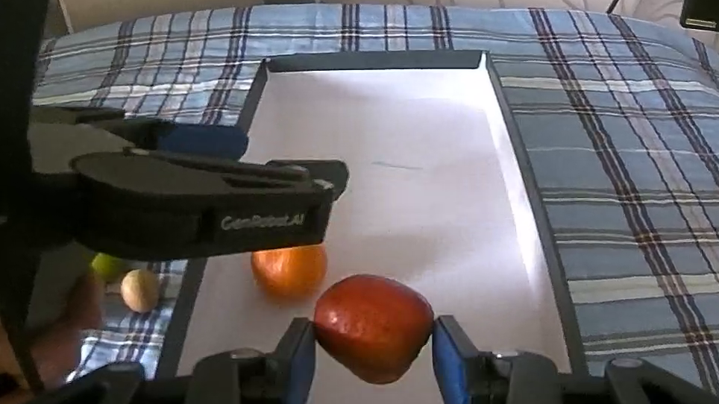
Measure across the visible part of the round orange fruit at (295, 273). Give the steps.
Physical span ≈ 3.8 cm
Endpoints: (255, 279), (327, 270)
Span in pixels = sqrt((327 - 255)^2 + (279 - 270)^2) = 73 px
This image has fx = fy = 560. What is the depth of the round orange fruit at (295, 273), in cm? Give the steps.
Depth = focal length * physical span / span in pixels = 560 * 3.8 / 73 = 29.2 cm
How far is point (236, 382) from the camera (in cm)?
8.4
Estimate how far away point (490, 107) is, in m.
0.394
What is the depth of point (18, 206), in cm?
11.4
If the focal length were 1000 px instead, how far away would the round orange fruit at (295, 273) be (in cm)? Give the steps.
Depth = focal length * physical span / span in pixels = 1000 * 3.8 / 73 = 52.1 cm
